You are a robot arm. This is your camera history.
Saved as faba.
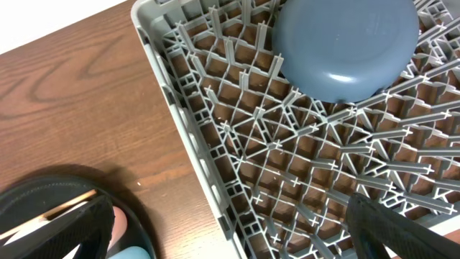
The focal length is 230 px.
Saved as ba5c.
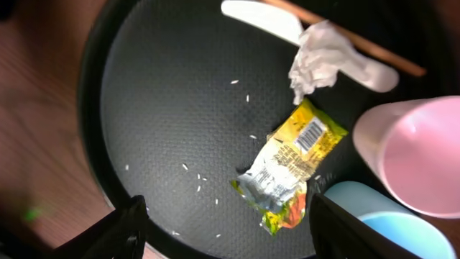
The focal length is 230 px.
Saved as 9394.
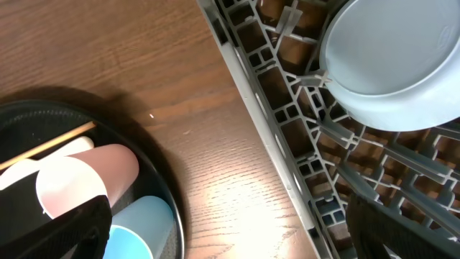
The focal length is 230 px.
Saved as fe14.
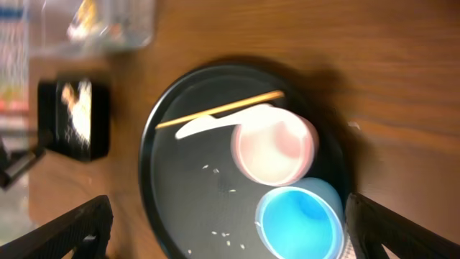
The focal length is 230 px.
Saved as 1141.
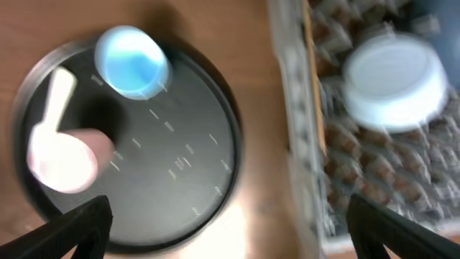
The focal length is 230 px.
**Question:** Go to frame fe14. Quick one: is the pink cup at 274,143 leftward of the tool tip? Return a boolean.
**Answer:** False

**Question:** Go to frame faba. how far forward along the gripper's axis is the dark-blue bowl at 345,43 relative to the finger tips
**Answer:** Along the gripper's pointing direction, the dark-blue bowl at 345,43 lies ahead of the fingertips by 24.8 centimetres.

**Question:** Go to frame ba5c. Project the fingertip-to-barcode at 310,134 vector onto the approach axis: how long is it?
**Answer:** The gripper's remaining advance to be level with the barcode at 310,134 is 12.0 centimetres.

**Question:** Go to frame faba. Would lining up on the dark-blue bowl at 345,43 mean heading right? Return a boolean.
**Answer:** True

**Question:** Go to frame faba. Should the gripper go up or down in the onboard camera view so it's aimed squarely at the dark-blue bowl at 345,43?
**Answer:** To aim directly at the dark-blue bowl at 345,43, the end effector must shift, in its own camera frame, up.

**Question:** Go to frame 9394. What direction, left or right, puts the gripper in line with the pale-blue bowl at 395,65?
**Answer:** For alignment with the pale-blue bowl at 395,65, the direction of travel is right.

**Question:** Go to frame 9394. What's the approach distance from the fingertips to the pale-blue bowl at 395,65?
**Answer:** Measured along the approach axis, the fingertips are short of the pale-blue bowl at 395,65 by 8.6 centimetres.

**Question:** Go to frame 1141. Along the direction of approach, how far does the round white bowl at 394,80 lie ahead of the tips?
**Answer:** In the gripper's forward direction, the gap from the tips to the round white bowl at 394,80 measures 19.7 centimetres.

